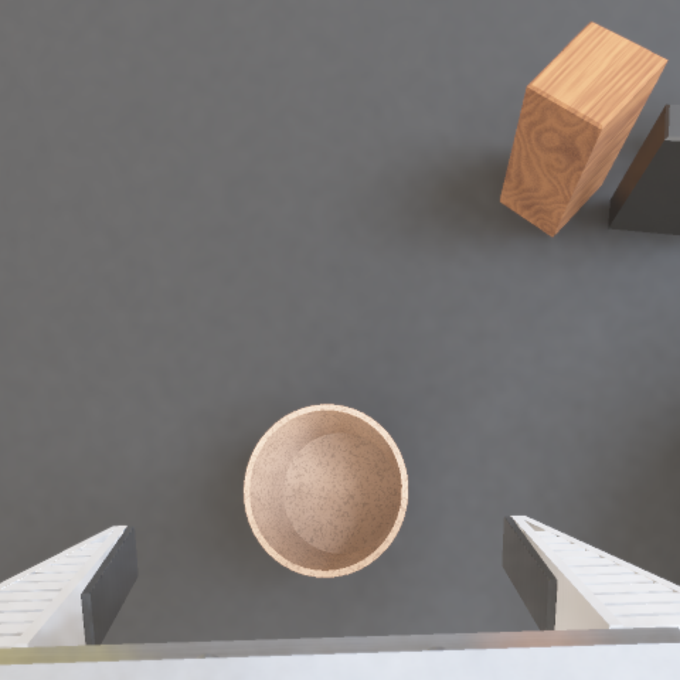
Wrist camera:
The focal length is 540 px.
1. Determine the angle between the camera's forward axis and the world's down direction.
20°
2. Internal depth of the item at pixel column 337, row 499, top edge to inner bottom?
1.2 inches
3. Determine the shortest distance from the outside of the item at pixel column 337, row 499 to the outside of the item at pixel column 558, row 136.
4.0 inches
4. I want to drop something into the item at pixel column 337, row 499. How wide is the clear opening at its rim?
1.8 inches
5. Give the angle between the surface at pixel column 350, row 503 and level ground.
0°
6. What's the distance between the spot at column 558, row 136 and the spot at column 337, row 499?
5.4 inches
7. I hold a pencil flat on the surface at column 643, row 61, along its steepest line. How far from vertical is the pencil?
90°
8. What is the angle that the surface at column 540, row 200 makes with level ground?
90°
